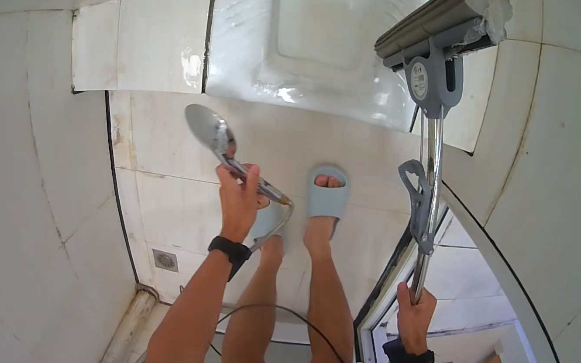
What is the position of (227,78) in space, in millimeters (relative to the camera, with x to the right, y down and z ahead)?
(-116, -196, 474)

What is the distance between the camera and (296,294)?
0.91 m

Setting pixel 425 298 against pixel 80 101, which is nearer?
pixel 425 298

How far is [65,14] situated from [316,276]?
0.88 metres

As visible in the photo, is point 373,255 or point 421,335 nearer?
point 421,335

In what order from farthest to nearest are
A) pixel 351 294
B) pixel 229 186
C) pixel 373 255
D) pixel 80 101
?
pixel 351 294
pixel 373 255
pixel 80 101
pixel 229 186

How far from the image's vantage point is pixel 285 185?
2.386 ft

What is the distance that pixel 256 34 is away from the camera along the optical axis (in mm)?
438

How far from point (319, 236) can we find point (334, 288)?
0.487 feet

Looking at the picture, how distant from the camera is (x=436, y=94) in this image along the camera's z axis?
27.0 cm

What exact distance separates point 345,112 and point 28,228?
0.73 meters

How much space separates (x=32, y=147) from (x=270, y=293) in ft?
2.22

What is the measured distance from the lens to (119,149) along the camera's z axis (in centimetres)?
68.3

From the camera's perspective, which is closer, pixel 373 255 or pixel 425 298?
pixel 425 298

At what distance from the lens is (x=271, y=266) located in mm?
692

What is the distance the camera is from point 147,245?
0.86 meters

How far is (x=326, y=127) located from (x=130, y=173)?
1.948 ft

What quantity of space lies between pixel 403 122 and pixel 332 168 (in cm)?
24.3

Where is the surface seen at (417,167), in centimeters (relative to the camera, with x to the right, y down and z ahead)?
(16.4, -1.8, 31.8)

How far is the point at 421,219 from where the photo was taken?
1.094 feet

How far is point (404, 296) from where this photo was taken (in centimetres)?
38.8

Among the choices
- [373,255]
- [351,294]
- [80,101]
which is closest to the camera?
[80,101]

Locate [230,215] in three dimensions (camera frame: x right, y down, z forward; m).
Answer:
(-0.097, 0.056, 0.426)
